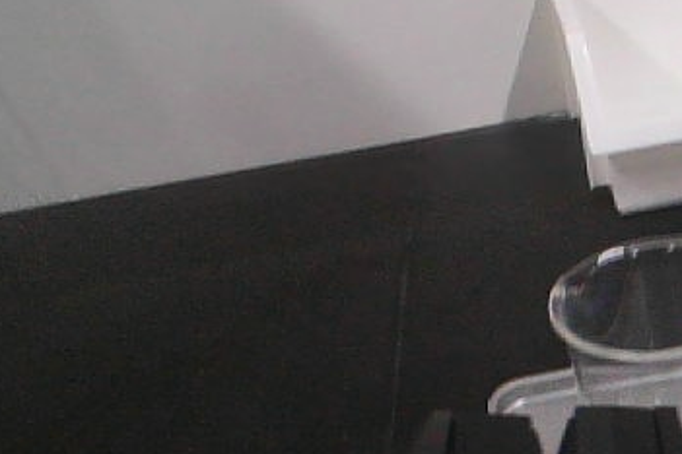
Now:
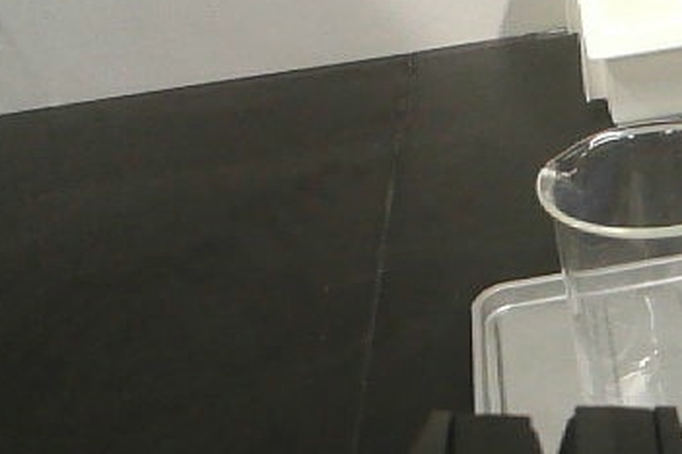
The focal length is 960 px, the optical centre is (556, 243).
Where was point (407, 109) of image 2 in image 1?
[416, 198]
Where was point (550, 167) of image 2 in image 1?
[561, 285]
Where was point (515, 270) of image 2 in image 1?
[529, 363]
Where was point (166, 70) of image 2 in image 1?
[181, 163]
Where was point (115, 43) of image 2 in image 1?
[133, 139]
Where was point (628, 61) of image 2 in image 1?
[630, 154]
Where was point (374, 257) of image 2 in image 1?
[390, 351]
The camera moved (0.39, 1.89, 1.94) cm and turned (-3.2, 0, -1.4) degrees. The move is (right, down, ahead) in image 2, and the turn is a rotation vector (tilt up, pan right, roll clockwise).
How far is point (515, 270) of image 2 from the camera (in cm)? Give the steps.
In image 1: (529, 363)
Lens distortion: small
Without the rotation = (529, 363) rotated by (3.2, 0, 1.4) degrees = (527, 308)
Disparity in y = 308 - 270 = 38 px
Pixels from centre = 308 - 243 = 65 px
Depth = (focal length × move down - pixels from centre × move ahead) / disparity = (960 × 1.89 - 65 × 1.94) / 38 = (1814.4 - 126.1) / 38 = 1688.3 / 38 = 44.4 cm
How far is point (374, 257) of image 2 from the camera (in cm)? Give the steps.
In image 1: (390, 351)
Lens distortion: small
Without the rotation = (390, 351) rotated by (3.2, 0, 1.4) degrees = (389, 293)
Disparity in y = 293 - 257 = 36 px
Pixels from centre = 293 - 243 = 50 px
Depth = (focal length × move down - pixels from centre × move ahead) / disparity = (960 × 1.89 - 50 × 1.94) / 36 = (1814.4 - 97) / 36 = 1717.4 / 36 = 47.7 cm
